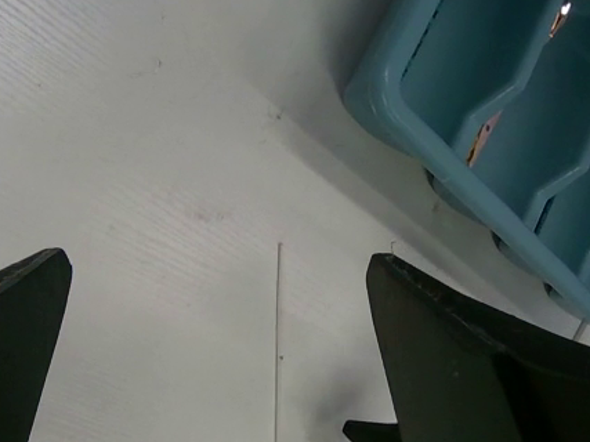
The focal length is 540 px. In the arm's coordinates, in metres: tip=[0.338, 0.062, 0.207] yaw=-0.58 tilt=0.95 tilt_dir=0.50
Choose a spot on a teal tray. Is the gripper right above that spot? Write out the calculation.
Teal tray: at (522, 68)
Going straight down, the gripper lands at: (49, 206)
Offset right in the image ≈ 0.324 m
Offset up in the image ≈ 0.095 m
Image right, in the arm's axes = (cos(yaw), sin(yaw)) = (cos(-0.58), sin(-0.58)) = (0.836, -0.548)
Image up, in the arm's axes = (-sin(yaw), cos(yaw)) = (0.548, 0.836)
Move = offset right × image right + offset up × image up = 0.324 × (0.836, -0.548) + 0.095 × (0.548, 0.836) = (0.323, -0.098) m
Target = tip + move = (0.338, 0.062) + (0.323, -0.098) = (0.661, -0.036) m
Length of the move = √(0.323² + (-0.098)²) = 0.338 m
Lined up (within 0.02 m)? 0.338 ≥ 0.02, so no
